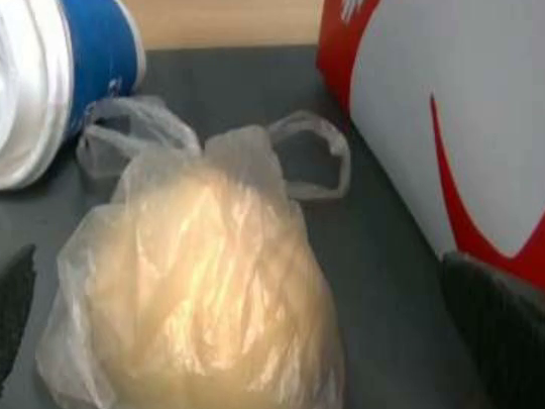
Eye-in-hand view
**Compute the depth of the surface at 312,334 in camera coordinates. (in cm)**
13.8 cm

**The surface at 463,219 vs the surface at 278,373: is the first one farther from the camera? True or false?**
true

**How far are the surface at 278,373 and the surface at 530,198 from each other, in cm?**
7.8 cm

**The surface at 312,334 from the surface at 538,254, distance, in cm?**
6.3 cm

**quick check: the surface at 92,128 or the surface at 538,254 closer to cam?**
the surface at 538,254

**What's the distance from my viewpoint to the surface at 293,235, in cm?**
14.7 cm

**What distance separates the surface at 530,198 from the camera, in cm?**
14.5 cm

